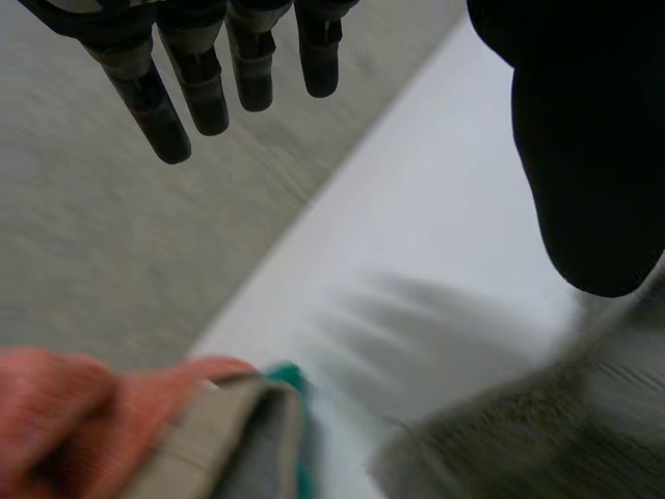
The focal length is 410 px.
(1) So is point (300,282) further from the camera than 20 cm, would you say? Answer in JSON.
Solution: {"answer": true}
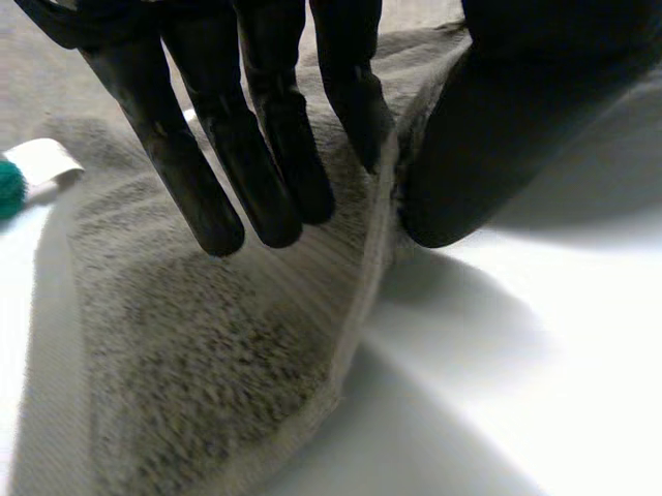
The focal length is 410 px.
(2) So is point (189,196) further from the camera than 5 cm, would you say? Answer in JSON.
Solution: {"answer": true}
